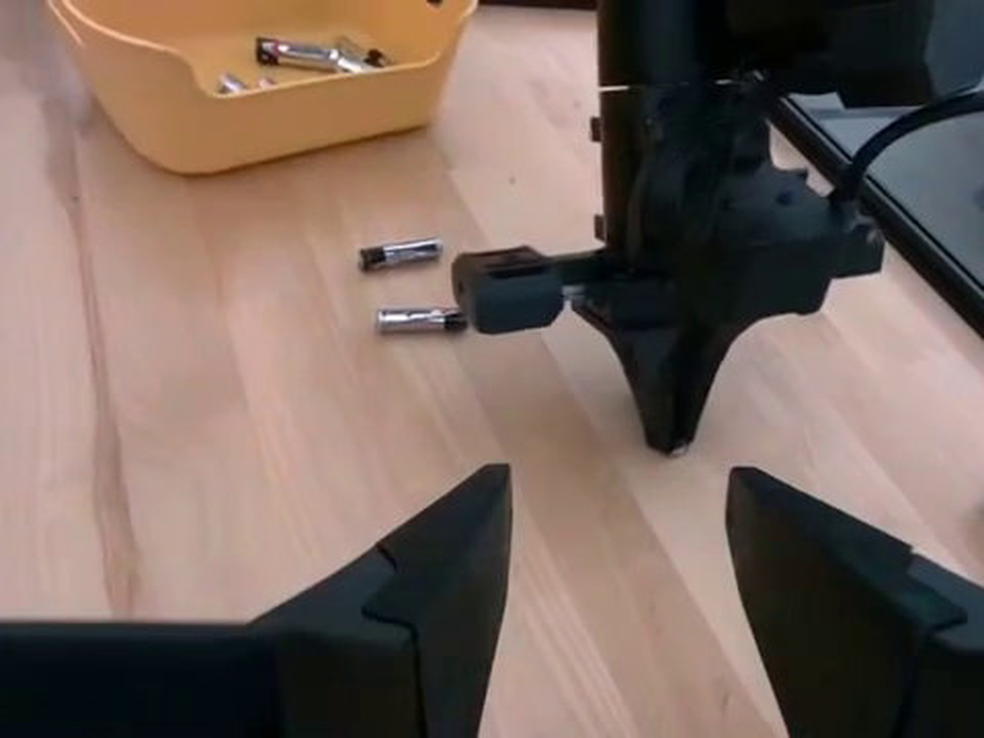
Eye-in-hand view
pointing at the yellow tray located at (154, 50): required horizontal and vertical move
Answer: 18.1 cm to the left and 8.6 cm up
Does the battery located at (423, 249) appear on the left or right relative to the tool tip?
Answer: Left
Report the depth value at the yellow tray.
Answer: Approx. 27.3 cm
Suppose you drive the end effector forward by 10 cm. Would you still come up short of the battery located at (423, 249)? (Y/N)
Answer: Y
